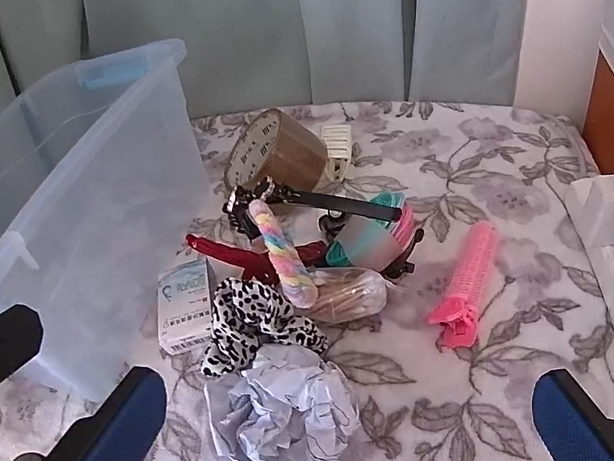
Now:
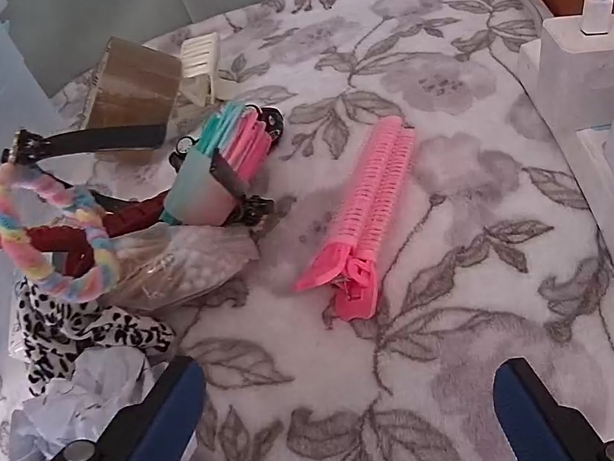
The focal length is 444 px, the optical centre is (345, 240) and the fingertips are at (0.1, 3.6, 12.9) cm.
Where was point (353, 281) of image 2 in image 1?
[462, 323]
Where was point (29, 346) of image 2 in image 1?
[217, 335]
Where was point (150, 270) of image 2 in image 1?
[340, 296]
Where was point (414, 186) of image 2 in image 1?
[494, 269]
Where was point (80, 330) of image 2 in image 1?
[278, 329]
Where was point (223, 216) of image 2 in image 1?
[381, 269]
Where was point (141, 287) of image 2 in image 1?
[331, 305]
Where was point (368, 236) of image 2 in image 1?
[472, 296]
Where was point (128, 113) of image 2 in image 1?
[287, 176]
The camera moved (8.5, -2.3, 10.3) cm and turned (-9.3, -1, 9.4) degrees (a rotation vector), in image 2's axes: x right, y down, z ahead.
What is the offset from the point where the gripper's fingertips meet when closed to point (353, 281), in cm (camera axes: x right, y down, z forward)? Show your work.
Match in image 1: (462, 323)
Lens distortion: small
With the camera's turn undone = (462, 323) rotated by (9.3, 1, -9.4) degrees = (475, 230)
Disparity in x = 475 − 353 = 122 px
Pixels from centre = 475 − 345 = 130 px
Depth = (focal length × move right − pixels from centre × move ahead) ÷ disparity = (444 × 8.5 − 130 × 10.3) ÷ 122 = (3774 − 1339) ÷ 122 = 2435 ÷ 122 = 20.0 cm
Right of the camera = (x − centre x) × depth ÷ focal length = (353 − 345) × 20.0 ÷ 444 = 0.4 cm
Down from the camera = (y − centre y) × depth ÷ focal length = (281 − 240) × 20.0 ÷ 444 = 1.8 cm
From the fingertips = (right, down, depth) − fingertips = (0.4, 1.8, 20.0) − (0.1, 3.6, 12.9) = (0.3, -1.8, 7.1) cm
Between the fingers? no
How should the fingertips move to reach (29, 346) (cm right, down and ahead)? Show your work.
Match in image 1: (217, 335)
Lens distortion: too large to triangulate
Estimated depth ≈ 17.0 cm
Right of the camera ≈ -15.3 cm
Down from the camera ≈ 5.1 cm
From the fingertips = (right, down, depth) − fingertips = (-15.3, 5.1, 17.0) − (0.1, 3.6, 12.9) = (-15.4, 1.5, 4.1) cm
Between the fingers? no
